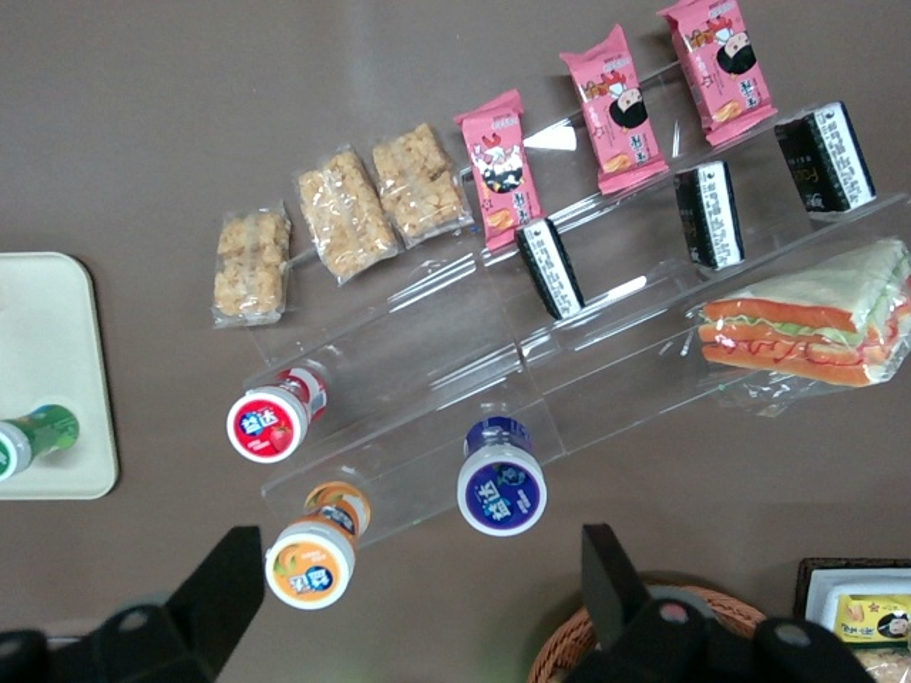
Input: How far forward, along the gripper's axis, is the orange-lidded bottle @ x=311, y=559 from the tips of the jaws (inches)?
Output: 7.1 inches.
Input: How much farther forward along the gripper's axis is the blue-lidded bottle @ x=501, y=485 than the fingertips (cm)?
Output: 17.3 centimeters.
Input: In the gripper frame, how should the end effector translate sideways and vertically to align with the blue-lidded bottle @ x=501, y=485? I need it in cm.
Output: 3.3 centimeters to the right, 5.7 centimeters down.
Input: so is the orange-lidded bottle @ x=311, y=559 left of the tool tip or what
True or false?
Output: True.
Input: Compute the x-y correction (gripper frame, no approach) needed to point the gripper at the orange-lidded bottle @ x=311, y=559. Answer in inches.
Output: 3.4 inches to the left, 4.3 inches down.
